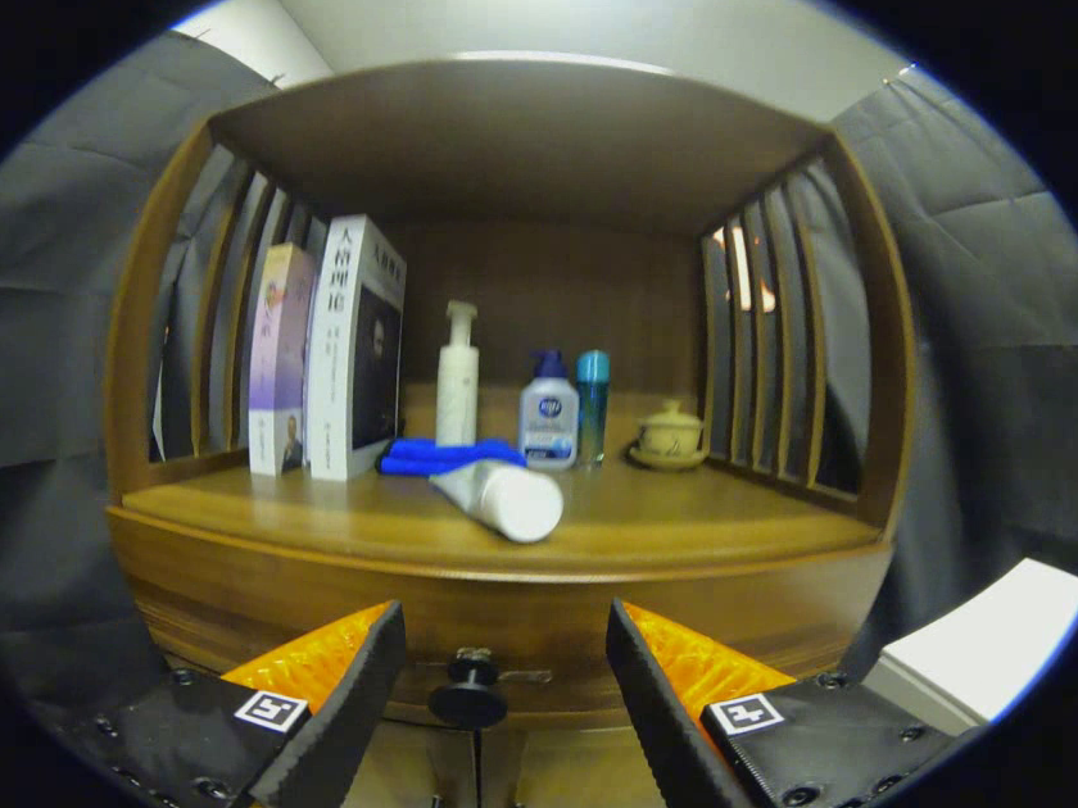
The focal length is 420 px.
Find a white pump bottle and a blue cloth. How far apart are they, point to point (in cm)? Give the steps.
White pump bottle: pixel (457, 380), depth ≈ 42.8 cm
Blue cloth: pixel (444, 455), depth ≈ 37.5 cm
Difference across the image ≈ 8.8 cm
Depth difference = 42.8 - 37.5 = 5.3 cm
Straight-line distance = √(difference across the image² + depth difference²) = √(8.8² + 5.3²) = 10.3 cm
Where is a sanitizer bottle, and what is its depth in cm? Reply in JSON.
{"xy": [548, 413], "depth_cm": 41.9}
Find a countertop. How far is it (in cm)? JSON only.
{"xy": [662, 512], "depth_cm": 27.9}
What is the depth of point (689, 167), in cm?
31.8
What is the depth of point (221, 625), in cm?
18.2
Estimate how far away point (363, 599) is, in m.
0.180
